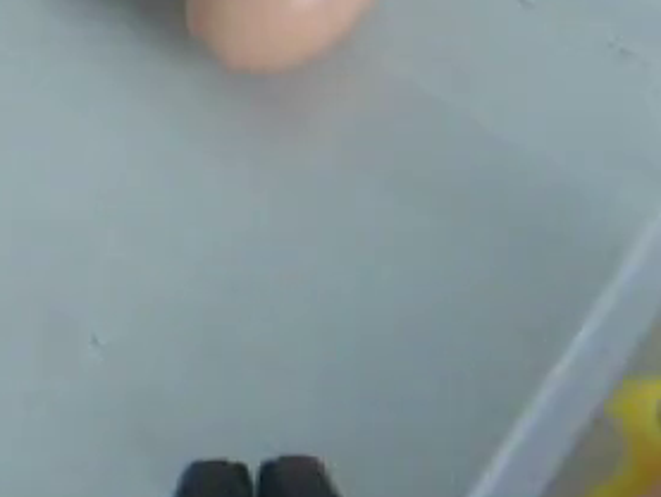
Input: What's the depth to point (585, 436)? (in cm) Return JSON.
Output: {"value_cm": 29.3}
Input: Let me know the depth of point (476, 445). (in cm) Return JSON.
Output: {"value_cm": 30.0}
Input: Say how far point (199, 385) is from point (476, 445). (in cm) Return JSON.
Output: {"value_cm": 7.2}
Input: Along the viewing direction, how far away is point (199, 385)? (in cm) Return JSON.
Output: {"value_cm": 30.7}
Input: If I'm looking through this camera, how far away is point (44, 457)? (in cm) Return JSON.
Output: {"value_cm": 30.0}
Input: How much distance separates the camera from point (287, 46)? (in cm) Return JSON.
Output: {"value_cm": 29.5}
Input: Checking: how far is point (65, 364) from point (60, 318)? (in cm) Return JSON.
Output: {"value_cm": 1.3}
